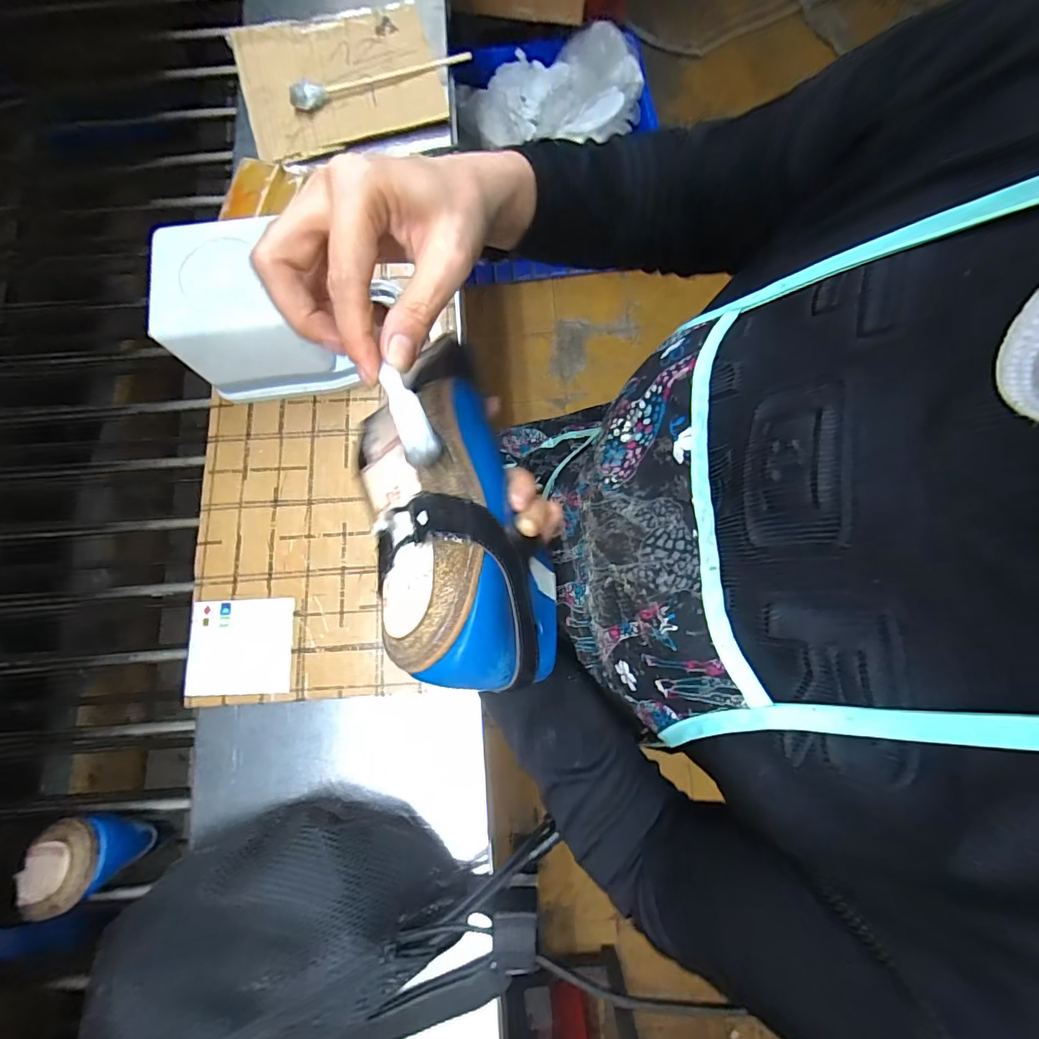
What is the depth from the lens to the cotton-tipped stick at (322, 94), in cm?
50.9
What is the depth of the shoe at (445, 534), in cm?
26.0
